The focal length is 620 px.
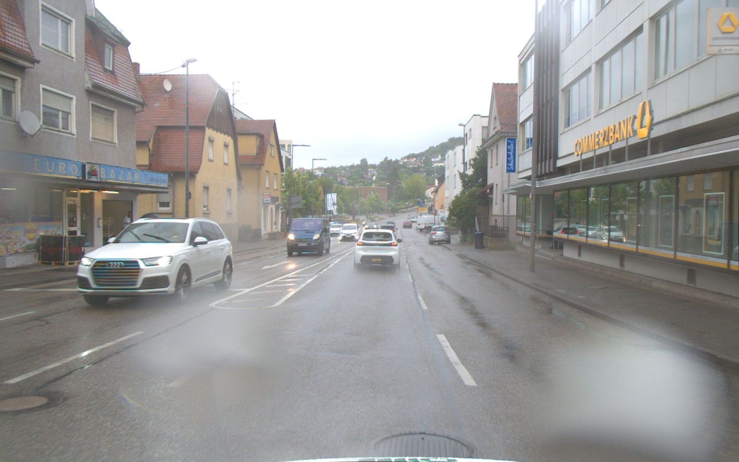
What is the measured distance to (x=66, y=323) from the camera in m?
10.3

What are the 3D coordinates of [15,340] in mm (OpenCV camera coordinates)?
(-5040, 1514, 8707)

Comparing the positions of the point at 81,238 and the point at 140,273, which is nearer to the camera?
the point at 140,273

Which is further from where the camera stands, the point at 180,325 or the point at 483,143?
the point at 483,143

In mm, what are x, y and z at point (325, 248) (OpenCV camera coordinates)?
(-2692, 1093, 33023)

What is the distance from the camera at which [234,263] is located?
16170mm

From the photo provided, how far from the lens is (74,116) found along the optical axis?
2409 cm

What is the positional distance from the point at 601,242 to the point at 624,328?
429 inches

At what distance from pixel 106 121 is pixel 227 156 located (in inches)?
667

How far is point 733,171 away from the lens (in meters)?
12.0

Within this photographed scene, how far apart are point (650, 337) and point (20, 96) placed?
67.1 ft

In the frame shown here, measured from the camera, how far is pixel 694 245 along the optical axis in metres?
16.5

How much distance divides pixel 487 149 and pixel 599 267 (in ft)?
107

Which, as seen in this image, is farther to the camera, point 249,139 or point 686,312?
point 249,139

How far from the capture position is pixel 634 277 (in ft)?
57.5

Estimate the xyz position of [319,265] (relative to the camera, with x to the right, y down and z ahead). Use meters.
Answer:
(-2.35, 1.50, 25.93)

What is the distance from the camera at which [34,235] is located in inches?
843

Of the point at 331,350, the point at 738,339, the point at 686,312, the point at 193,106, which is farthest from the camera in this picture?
the point at 193,106

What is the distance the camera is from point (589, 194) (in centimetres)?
2201

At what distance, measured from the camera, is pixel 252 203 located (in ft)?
179

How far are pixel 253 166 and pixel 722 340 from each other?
159ft

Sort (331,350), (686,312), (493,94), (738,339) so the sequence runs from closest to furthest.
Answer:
(331,350) → (738,339) → (686,312) → (493,94)

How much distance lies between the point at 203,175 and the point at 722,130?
30.6 meters
